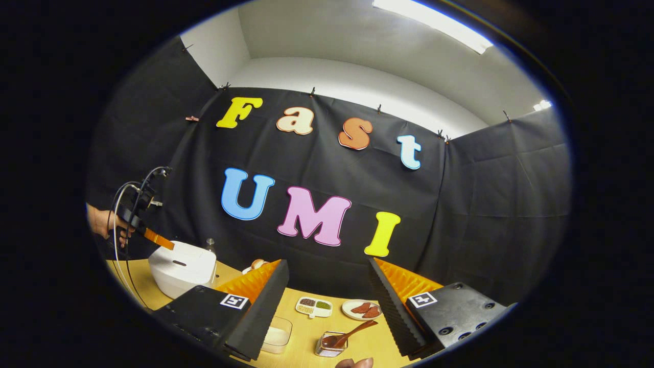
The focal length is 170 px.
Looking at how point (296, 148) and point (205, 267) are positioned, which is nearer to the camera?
point (205, 267)

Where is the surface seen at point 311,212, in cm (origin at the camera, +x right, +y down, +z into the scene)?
(-8.3, 15.1, 87.2)

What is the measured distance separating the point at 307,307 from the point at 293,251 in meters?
0.37

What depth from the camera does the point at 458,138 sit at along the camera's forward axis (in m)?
0.86

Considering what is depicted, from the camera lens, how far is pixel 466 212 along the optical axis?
2.188 feet

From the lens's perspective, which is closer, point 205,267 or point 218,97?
point 205,267

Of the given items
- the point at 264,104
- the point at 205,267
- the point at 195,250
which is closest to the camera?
the point at 205,267

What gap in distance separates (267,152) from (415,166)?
96.1cm

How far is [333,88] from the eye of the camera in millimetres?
1172

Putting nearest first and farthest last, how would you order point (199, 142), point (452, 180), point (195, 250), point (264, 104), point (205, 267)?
point (205, 267), point (195, 250), point (199, 142), point (452, 180), point (264, 104)

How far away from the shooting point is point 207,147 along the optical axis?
2.677ft

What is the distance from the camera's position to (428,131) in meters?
1.07

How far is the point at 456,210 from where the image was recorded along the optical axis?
0.75 meters

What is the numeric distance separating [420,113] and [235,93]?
158.0 cm

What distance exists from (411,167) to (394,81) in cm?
118.9

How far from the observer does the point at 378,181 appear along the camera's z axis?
936mm

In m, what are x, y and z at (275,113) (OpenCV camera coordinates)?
(-0.355, -0.581, 0.981)

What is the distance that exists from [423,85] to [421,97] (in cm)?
34.9

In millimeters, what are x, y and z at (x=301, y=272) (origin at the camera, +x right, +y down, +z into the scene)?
(-143, 539, 796)

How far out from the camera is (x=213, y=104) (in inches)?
31.45

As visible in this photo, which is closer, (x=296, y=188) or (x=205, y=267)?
(x=205, y=267)

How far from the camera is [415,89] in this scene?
1.27 metres

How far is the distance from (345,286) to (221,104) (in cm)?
159.5
